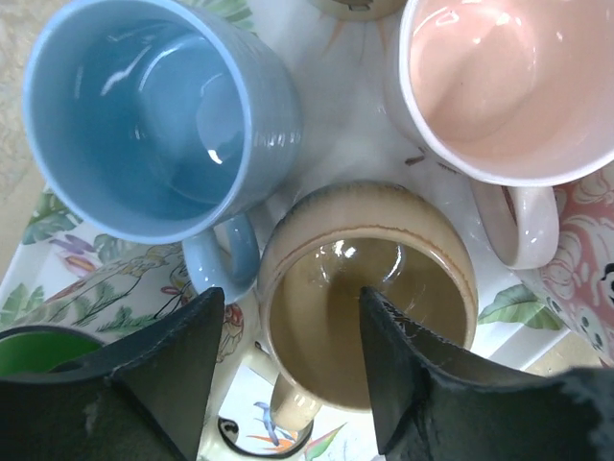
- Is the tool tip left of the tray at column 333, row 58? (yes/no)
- Yes
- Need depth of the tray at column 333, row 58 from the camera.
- About 20 cm
